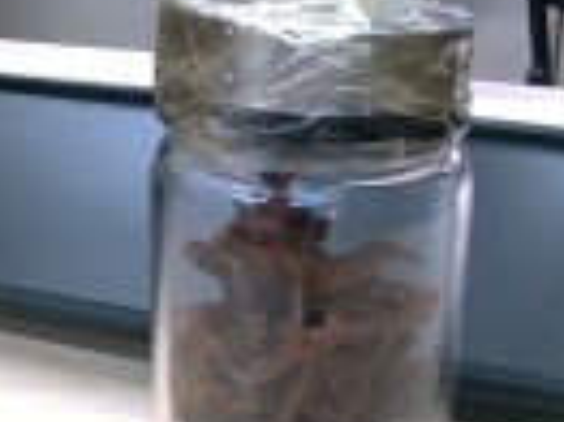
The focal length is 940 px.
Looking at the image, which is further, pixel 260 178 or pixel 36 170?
pixel 36 170

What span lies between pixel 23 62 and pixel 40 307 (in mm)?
429

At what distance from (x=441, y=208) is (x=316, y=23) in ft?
0.148

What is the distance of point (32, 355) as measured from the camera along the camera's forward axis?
1.032 ft

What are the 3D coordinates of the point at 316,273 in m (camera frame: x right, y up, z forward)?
(0.006, -0.012, 0.182)

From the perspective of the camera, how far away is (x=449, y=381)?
21.2 centimetres

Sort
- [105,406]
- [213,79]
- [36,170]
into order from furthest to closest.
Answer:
[36,170], [105,406], [213,79]

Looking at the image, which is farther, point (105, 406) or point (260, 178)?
point (105, 406)

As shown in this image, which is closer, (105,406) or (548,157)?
(105,406)

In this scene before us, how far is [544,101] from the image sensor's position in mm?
619

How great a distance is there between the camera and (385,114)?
17.2 centimetres

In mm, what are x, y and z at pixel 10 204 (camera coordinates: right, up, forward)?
(-117, 3, 398)

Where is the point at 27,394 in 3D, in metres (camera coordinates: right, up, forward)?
(-0.079, -0.057, 0.291)

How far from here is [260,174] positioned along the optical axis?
6.93 inches

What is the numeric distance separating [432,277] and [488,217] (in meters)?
0.210

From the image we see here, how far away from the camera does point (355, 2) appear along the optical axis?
176mm

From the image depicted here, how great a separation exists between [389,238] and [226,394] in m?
0.048

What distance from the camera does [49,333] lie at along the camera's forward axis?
327 mm

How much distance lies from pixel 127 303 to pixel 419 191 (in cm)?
16.1

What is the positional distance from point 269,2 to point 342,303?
0.195 ft

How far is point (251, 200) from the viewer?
178 mm

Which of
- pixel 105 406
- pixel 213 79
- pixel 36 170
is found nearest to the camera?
pixel 213 79

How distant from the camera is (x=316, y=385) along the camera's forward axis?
0.625ft
